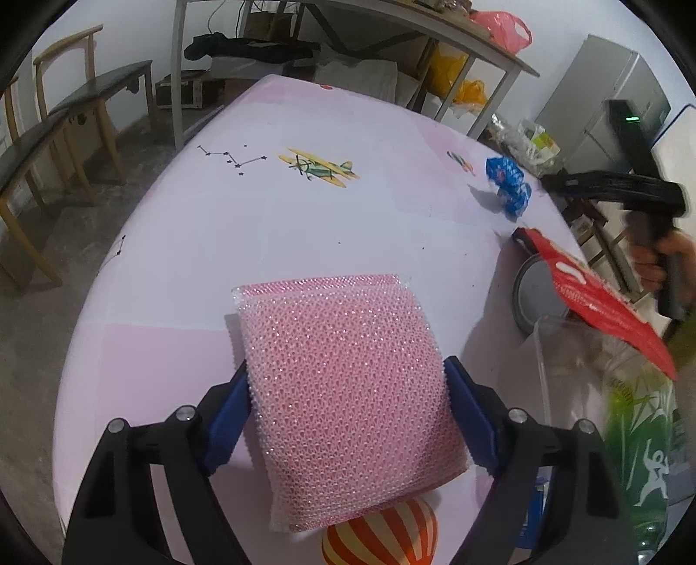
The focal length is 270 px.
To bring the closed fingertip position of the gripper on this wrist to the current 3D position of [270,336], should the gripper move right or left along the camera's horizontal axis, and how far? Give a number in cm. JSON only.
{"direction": "left", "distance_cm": 2.9}

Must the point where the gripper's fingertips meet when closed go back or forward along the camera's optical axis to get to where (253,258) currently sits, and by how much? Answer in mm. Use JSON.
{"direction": "forward", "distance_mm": 31}

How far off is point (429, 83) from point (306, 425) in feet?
5.68

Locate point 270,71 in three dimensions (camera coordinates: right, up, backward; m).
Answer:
(-0.271, 0.775, -0.668)

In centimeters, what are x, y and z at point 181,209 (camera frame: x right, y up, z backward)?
(-12.3, 6.1, -16.4)

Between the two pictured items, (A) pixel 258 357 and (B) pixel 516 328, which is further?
(B) pixel 516 328

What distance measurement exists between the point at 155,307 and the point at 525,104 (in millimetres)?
2370

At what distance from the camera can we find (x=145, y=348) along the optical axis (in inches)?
4.45

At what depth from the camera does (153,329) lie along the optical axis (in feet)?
0.39

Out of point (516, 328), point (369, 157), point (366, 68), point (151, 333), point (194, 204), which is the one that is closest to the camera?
point (151, 333)

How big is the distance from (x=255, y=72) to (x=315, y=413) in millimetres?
1048

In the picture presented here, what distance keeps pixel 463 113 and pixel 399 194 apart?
1510mm

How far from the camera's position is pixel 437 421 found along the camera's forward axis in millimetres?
92

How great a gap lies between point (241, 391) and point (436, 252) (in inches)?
7.18

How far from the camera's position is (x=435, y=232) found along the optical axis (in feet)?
0.75

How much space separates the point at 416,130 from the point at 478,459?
1.400ft

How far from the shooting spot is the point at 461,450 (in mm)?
89

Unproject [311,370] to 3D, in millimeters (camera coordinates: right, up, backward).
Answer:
(-13, -28, -93)

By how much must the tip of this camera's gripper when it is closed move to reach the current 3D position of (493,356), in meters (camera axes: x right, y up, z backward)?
(0.110, -0.014, -0.047)

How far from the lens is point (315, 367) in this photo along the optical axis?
0.09 meters

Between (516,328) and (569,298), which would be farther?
(516,328)

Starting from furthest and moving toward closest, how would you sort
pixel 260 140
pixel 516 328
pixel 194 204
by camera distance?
1. pixel 260 140
2. pixel 516 328
3. pixel 194 204

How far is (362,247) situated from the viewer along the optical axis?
0.19 metres

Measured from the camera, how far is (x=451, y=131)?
0.41 metres

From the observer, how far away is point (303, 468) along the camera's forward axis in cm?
7.5

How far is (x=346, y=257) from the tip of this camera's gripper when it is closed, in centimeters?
7.9

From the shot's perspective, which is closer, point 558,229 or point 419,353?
point 419,353
